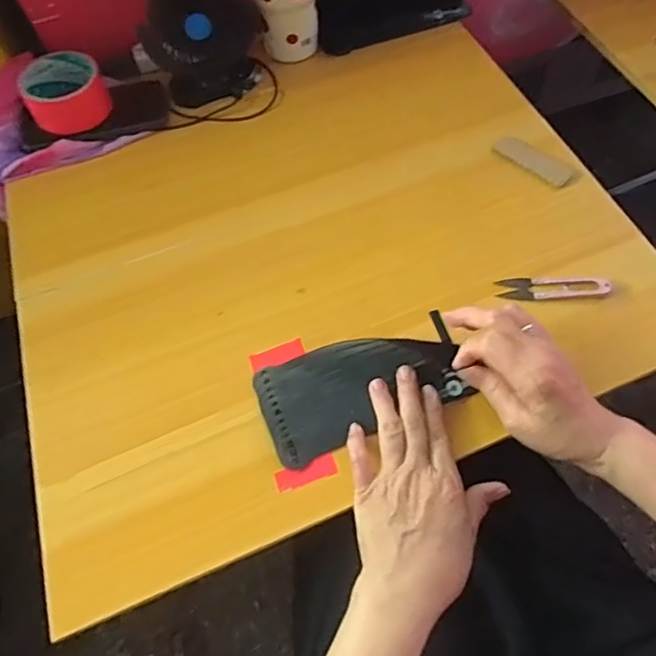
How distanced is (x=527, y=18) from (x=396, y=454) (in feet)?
2.493

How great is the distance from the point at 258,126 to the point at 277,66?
97 mm

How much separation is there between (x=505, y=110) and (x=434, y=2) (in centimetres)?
39.6

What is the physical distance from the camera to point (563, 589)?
1.636ft

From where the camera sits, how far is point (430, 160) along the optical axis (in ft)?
2.132

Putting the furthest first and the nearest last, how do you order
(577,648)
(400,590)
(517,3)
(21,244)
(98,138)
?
1. (517,3)
2. (98,138)
3. (21,244)
4. (577,648)
5. (400,590)

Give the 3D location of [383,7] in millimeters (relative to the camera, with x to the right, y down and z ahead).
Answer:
(97, -555, 903)

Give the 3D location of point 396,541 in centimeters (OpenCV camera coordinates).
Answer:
(4.9, 14.5, 41.8)

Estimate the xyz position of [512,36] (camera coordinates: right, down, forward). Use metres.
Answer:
(0.307, -0.486, 0.870)

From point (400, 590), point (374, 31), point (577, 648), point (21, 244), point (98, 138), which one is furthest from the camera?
point (374, 31)

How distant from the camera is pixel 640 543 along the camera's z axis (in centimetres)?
51.2

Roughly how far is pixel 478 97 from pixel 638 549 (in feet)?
1.626

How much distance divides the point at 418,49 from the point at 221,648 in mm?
922

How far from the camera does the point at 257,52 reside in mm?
705

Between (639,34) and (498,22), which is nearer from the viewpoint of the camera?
(639,34)

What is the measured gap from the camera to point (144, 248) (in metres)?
0.639

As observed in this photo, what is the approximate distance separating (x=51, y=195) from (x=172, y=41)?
8.78 inches

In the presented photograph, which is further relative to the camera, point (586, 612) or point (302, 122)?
point (302, 122)

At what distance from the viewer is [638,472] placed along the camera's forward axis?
1.332 feet

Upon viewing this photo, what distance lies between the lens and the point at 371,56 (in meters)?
0.692

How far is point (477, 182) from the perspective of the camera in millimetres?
628

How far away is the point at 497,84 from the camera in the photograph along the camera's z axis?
2.109 feet

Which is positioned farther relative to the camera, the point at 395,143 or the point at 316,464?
the point at 395,143
